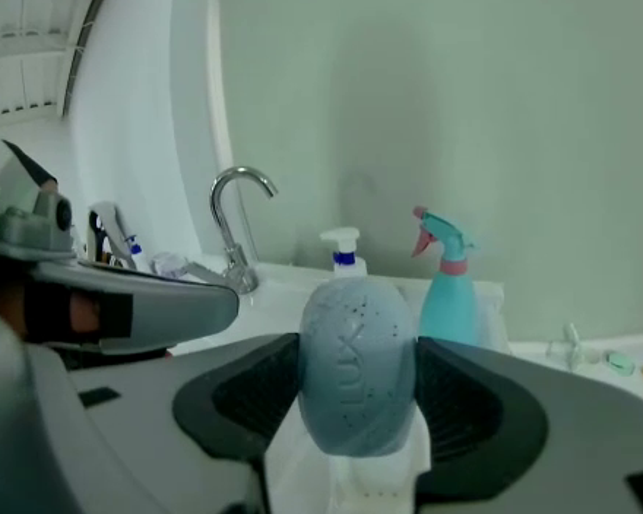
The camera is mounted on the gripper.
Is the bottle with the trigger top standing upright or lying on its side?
Standing upright
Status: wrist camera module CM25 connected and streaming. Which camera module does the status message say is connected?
The connected camera module is CM25.
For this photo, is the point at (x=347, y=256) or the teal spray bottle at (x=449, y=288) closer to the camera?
The teal spray bottle.
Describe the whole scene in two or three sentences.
A gripper with dark pads holds a pale blue, speckled bar of soap in front of a white sink. Behind it are a curved chrome faucet, a white pump dispenser and a teal spray bottle with a pink trigger. The wall behind the sink is a plain pale green.
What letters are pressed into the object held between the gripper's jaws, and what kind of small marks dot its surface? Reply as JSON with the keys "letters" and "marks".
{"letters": "LUX", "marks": "dark specks"}
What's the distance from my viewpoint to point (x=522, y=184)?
Approximately 33.1cm.
